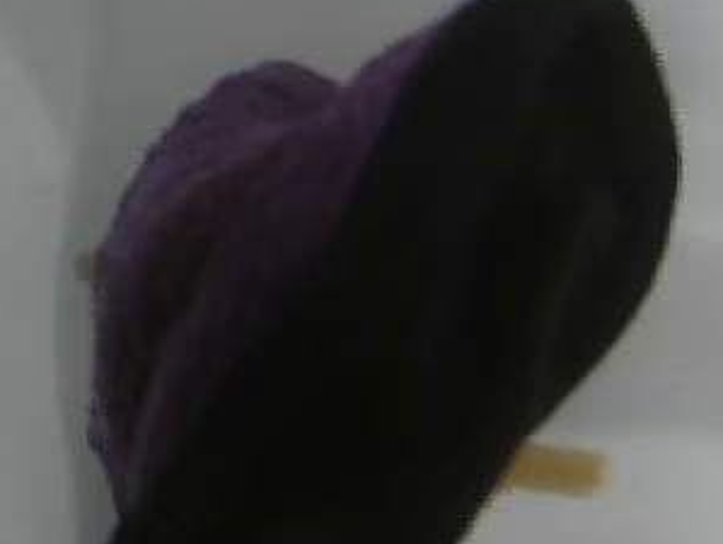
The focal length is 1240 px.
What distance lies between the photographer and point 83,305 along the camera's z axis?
169mm

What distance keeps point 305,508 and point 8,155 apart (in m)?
0.075

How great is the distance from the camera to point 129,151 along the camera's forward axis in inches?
6.42

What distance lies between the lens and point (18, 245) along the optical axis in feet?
0.554

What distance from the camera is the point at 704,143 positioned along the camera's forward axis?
14.8cm

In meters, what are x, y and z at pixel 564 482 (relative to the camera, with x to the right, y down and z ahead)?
(0.025, 0.026, 0.159)

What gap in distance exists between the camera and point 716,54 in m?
0.147

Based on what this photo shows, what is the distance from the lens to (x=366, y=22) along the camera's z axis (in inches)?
6.05

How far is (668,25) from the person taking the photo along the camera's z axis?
0.482 feet

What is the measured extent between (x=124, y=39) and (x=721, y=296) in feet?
0.263

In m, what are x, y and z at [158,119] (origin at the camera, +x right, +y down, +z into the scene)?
(-0.027, -0.020, 0.161)

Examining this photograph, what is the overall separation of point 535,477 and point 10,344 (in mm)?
74

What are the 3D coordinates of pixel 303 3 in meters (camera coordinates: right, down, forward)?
(-0.007, -0.033, 0.155)

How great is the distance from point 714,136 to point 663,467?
41mm

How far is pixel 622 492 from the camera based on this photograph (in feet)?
0.522

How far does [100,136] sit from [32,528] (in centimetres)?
5.9

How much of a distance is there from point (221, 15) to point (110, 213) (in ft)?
0.101

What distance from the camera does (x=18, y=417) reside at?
174 mm
